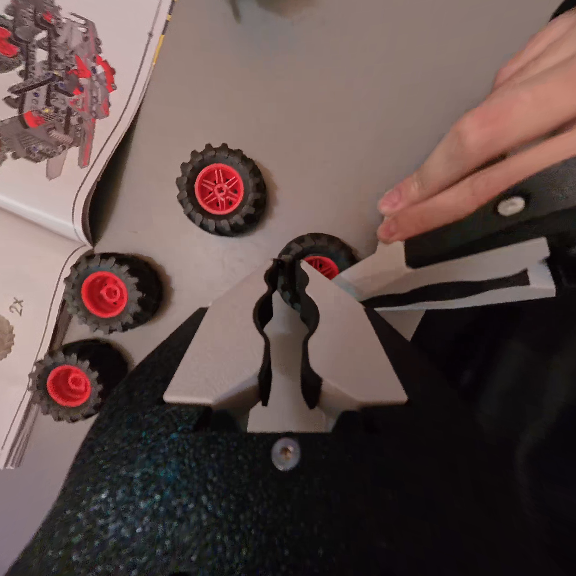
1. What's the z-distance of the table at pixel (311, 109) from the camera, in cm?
16.7 centimetres
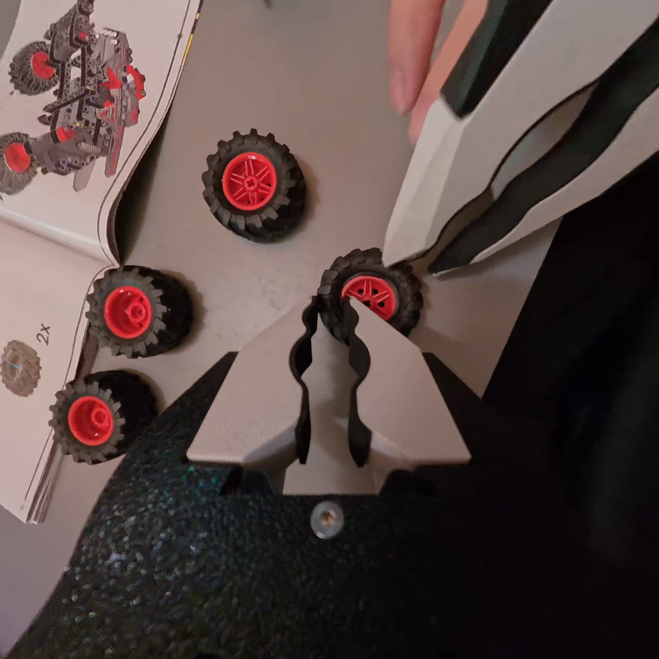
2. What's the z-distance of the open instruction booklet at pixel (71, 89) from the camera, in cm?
18.2 centimetres
